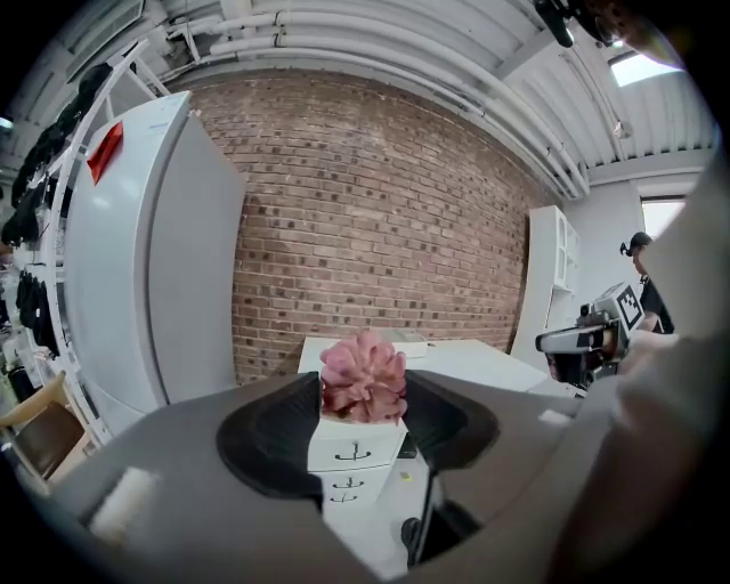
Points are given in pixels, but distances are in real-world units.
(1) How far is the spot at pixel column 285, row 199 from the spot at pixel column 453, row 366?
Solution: Approximately 118.0 cm
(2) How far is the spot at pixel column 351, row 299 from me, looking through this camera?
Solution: Approximately 92.1 cm
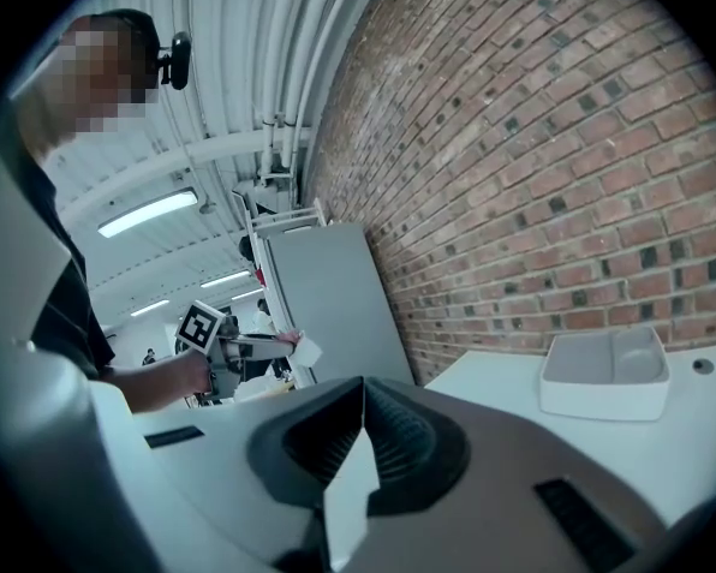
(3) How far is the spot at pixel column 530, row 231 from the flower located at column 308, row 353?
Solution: Approximately 59.7 cm
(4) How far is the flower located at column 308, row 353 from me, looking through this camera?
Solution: Approximately 30.6 cm
